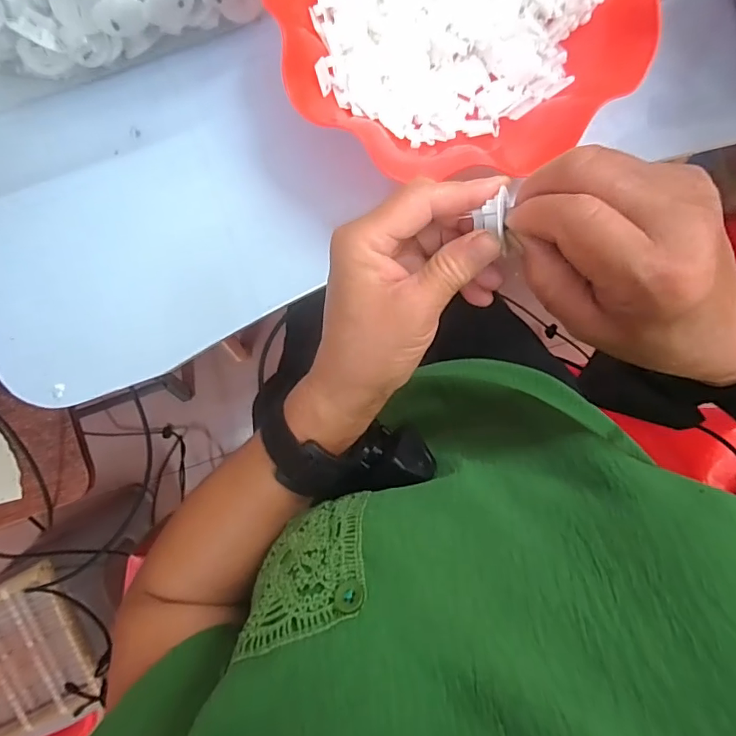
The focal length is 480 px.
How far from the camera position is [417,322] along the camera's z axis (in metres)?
0.222

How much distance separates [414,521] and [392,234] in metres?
0.140

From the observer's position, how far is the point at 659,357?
0.680 feet

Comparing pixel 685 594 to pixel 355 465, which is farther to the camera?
pixel 355 465

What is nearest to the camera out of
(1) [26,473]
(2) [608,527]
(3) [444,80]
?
(2) [608,527]

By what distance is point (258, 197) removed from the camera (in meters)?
0.343

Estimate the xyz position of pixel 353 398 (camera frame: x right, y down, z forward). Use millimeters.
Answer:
(-9, 13, 242)

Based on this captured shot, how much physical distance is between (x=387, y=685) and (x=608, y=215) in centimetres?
19.0

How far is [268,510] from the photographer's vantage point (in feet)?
0.928

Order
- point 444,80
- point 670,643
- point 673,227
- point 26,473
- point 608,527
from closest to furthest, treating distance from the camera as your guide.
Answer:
point 673,227
point 670,643
point 608,527
point 444,80
point 26,473

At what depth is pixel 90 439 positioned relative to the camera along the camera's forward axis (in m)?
1.010

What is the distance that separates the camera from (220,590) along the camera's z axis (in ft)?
0.937

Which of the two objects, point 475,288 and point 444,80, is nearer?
point 475,288

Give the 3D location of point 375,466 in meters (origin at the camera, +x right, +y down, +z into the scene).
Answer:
(0.002, 0.056, 0.293)

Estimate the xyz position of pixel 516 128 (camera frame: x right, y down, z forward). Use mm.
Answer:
(99, -164, 320)

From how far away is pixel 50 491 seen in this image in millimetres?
523

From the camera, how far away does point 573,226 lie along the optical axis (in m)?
0.182

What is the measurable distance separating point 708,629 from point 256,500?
0.208 m

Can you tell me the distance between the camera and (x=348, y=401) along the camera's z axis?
0.801ft

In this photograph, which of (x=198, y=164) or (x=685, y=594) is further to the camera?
(x=198, y=164)

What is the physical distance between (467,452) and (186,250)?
24.5 centimetres

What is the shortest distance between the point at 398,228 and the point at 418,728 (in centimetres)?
19.3

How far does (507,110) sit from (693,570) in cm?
28.1
